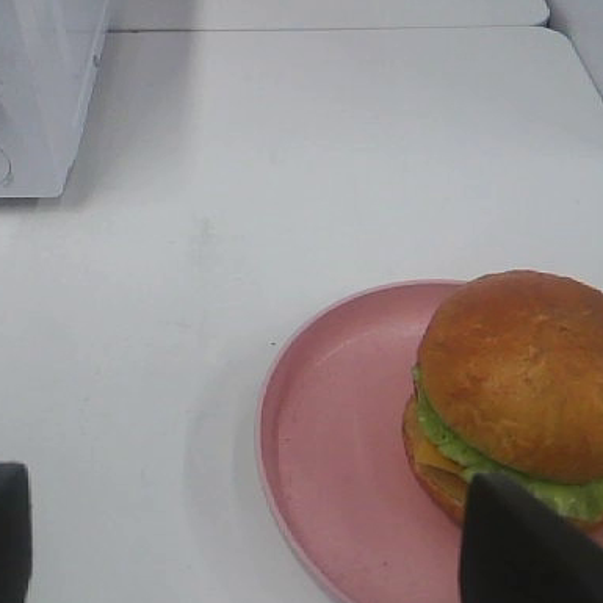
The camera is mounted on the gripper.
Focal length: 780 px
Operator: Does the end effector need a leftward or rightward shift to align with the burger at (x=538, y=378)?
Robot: right
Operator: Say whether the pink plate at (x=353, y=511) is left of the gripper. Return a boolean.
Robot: false
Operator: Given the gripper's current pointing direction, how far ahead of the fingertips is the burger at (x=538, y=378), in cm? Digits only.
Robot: 18.7
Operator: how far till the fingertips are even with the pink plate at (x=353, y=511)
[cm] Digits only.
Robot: 21.6
